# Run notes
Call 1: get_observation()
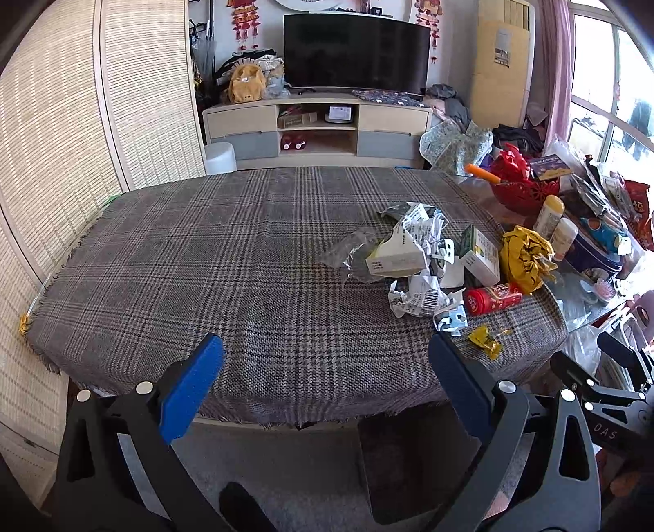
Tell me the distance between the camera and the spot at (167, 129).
786 millimetres.
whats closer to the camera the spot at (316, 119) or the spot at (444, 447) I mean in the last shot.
The spot at (444, 447) sits closer.
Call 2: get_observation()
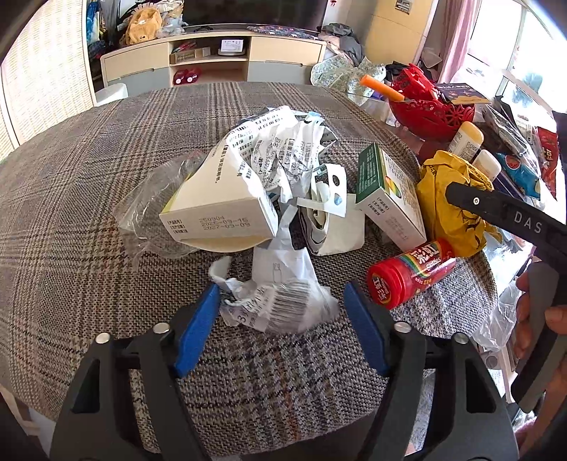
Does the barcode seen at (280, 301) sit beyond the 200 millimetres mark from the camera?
No.
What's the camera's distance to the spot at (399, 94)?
Somewhere near 321 millimetres.
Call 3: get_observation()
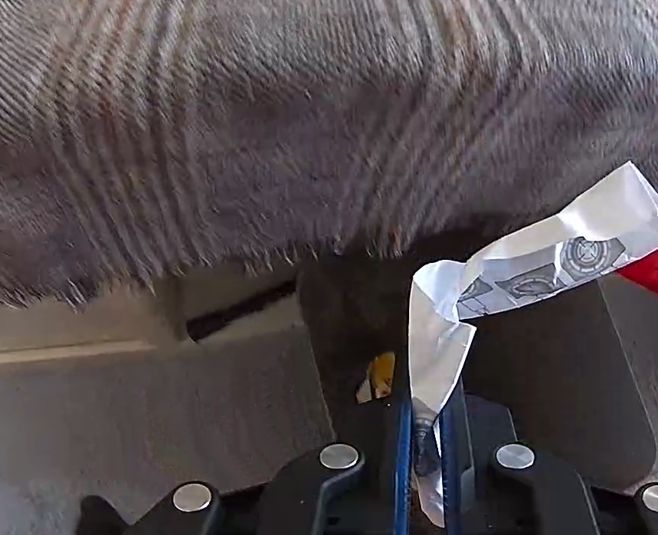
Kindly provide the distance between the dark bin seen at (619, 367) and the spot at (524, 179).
Just about 142 millimetres.
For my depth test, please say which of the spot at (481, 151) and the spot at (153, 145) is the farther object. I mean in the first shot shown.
It would be the spot at (481, 151).
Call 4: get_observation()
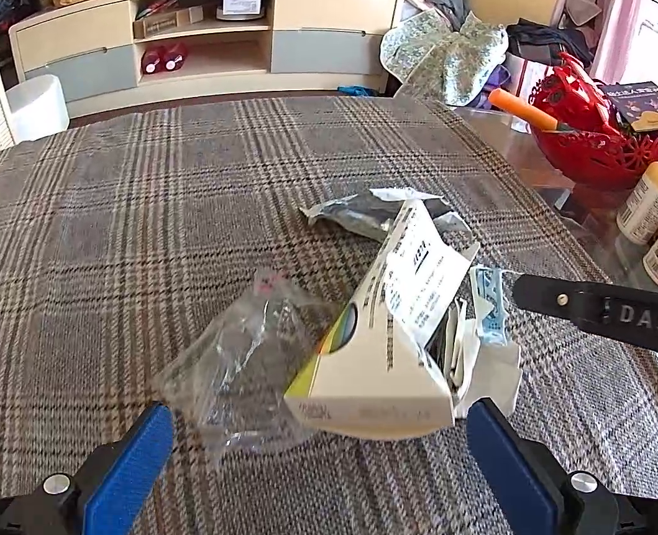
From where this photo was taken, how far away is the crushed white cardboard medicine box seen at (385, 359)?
It's about 140 millimetres away.
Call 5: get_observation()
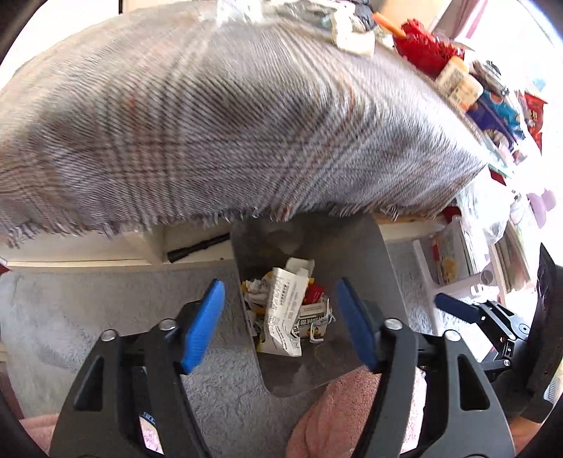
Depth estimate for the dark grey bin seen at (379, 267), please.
Estimated at 261 millimetres.
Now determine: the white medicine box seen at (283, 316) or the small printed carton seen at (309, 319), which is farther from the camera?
The small printed carton is more distant.
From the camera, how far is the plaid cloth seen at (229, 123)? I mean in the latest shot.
It's about 105 millimetres away.
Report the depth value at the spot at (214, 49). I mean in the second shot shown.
Around 1041 millimetres.
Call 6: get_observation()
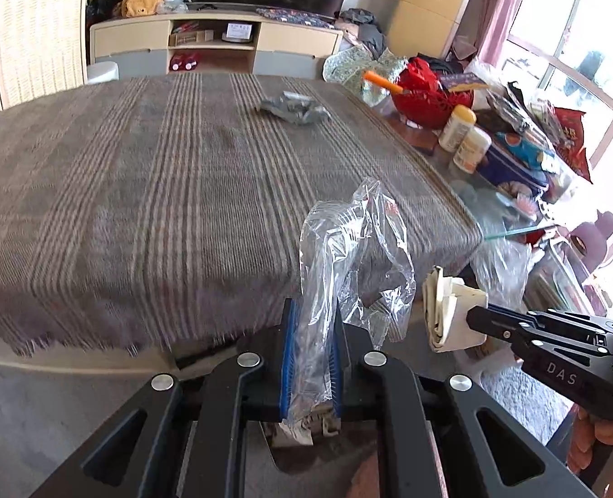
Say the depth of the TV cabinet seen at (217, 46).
Roughly 1195 millimetres.
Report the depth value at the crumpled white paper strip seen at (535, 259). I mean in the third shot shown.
I'd say 95 millimetres.
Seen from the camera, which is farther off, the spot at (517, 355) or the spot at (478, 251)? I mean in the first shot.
Farther: the spot at (478, 251)
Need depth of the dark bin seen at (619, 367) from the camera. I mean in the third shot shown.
About 253 millimetres from the camera.
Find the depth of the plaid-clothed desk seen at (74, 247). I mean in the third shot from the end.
247 millimetres or so.
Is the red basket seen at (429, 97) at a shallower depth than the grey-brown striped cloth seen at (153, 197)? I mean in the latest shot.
No.
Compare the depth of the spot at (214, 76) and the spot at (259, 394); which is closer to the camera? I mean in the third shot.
The spot at (214, 76) is closest.
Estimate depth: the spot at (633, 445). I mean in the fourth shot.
It's 186 millimetres away.
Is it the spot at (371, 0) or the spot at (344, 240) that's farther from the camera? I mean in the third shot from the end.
The spot at (371, 0) lies farther out.
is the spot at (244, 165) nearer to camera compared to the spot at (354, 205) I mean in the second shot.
Yes.
